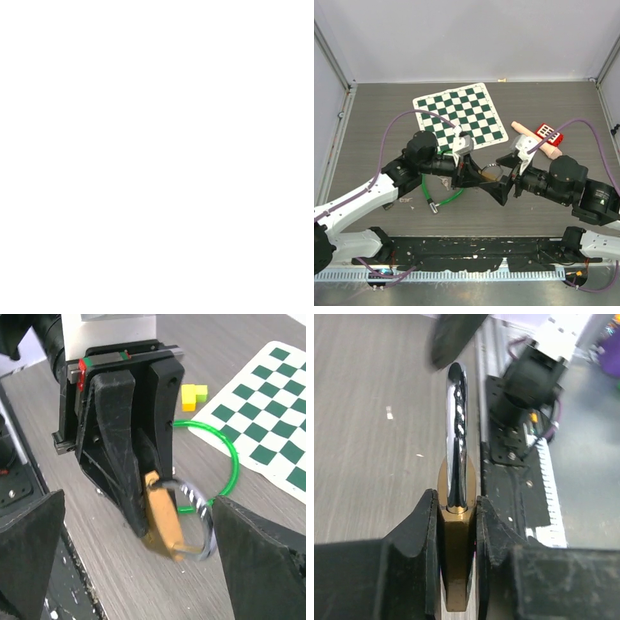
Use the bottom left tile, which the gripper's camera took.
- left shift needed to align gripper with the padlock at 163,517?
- no
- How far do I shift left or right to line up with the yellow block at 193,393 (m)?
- right: 0.107 meters
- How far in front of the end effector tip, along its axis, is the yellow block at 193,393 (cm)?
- about 38.4 centimeters
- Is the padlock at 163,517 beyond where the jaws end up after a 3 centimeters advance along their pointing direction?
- no
